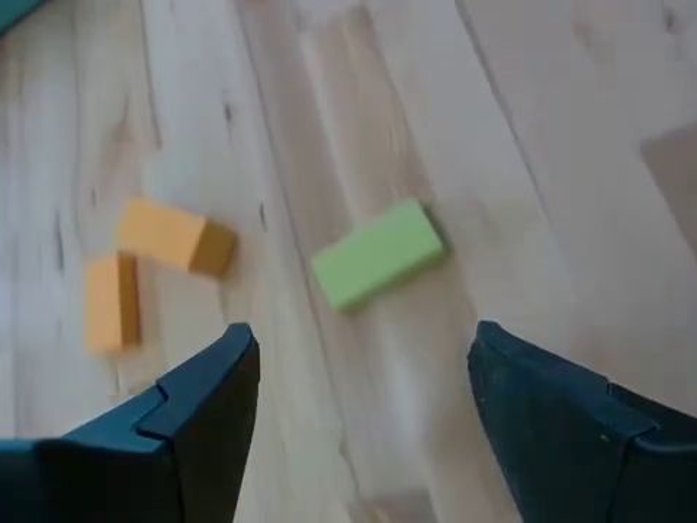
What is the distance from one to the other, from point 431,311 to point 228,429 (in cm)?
15.8

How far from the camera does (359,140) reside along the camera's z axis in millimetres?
259

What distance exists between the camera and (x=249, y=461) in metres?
0.24

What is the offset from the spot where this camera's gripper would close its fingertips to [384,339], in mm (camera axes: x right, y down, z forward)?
(14, 18, 120)

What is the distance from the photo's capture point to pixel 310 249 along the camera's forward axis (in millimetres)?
254

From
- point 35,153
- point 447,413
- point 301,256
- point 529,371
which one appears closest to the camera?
point 529,371

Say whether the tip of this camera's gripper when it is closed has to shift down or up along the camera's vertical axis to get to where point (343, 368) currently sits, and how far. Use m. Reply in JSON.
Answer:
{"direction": "down", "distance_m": 0.033}

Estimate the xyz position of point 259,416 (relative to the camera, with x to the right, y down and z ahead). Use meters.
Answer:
(-0.047, 0.081, 0.243)

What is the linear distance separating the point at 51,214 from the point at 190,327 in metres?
0.16

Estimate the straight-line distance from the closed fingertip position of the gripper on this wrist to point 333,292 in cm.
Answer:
11.9

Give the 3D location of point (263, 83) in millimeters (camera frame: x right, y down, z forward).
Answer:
(-53, -111, 291)

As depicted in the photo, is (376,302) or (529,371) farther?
(376,302)

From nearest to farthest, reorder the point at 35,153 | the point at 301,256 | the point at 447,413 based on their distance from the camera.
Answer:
the point at 447,413 → the point at 301,256 → the point at 35,153

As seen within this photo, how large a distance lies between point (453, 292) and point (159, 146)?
219 mm

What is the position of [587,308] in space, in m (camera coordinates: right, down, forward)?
(0.100, 0.020, 0.203)

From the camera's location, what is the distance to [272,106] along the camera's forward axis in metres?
0.28

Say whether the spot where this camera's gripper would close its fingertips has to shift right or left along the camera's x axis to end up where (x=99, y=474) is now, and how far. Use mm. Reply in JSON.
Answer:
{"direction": "left", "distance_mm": 26}

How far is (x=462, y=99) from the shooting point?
0.24 meters

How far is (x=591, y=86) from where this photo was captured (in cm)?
22.3

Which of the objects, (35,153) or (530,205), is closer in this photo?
(530,205)

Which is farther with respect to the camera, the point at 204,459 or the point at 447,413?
the point at 447,413

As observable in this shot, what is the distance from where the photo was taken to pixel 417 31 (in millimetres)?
261

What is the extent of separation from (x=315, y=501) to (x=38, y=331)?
230 mm

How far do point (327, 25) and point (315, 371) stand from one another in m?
0.20

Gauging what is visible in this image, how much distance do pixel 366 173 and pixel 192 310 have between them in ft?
0.42

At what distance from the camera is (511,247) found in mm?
219

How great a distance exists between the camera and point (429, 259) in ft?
0.72
